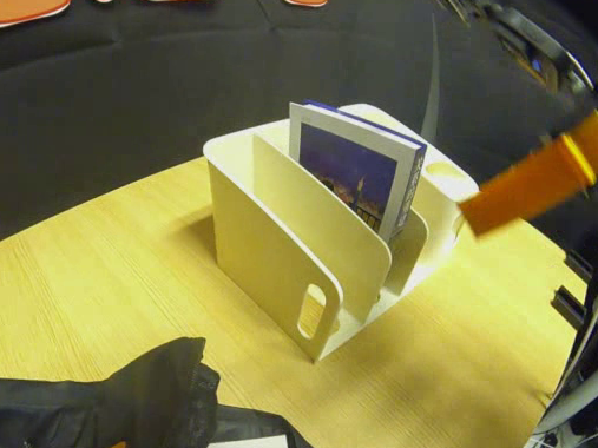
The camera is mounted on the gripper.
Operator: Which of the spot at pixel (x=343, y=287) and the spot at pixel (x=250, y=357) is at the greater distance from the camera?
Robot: spot at pixel (x=343, y=287)
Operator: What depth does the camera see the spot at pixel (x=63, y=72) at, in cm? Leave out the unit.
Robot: 41.9
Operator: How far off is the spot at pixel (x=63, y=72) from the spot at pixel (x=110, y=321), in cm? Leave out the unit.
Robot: 40.3
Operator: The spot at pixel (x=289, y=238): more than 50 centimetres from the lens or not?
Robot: No.
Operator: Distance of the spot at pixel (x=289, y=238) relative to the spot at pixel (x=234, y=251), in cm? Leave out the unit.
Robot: 13.1
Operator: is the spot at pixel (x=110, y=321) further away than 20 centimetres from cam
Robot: Yes.
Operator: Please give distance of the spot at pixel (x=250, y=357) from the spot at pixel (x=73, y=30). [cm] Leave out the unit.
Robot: 53.5
